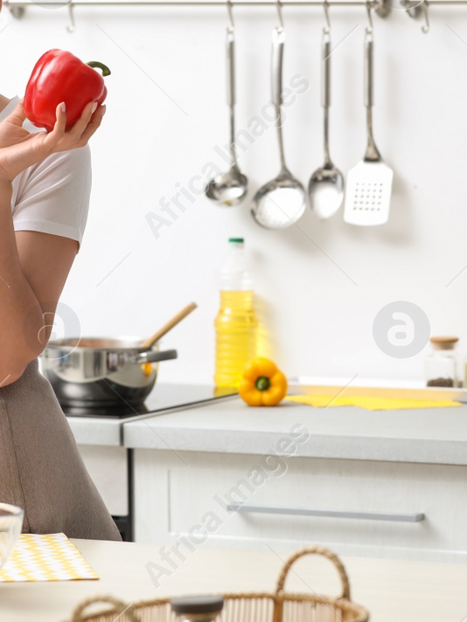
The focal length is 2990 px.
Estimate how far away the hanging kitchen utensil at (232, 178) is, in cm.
533.1
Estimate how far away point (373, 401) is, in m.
4.857
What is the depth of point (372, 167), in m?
5.174
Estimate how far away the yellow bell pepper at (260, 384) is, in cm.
483.4
